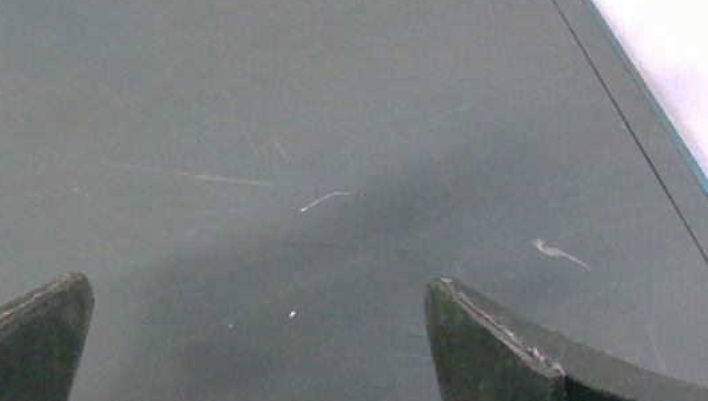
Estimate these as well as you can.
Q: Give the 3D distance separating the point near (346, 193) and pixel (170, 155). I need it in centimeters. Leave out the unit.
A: 6.8
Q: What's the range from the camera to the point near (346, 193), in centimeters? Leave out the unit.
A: 21.7
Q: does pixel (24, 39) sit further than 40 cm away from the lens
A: No.
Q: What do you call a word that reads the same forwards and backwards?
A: A palindrome
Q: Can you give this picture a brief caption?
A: Gripper above a scuffed grey surface
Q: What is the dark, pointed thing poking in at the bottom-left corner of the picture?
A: A gripper finger
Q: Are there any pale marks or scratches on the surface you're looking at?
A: Yes, the surface has several pale marks and scratches.
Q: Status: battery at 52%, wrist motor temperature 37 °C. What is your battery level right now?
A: My battery is at 52%.
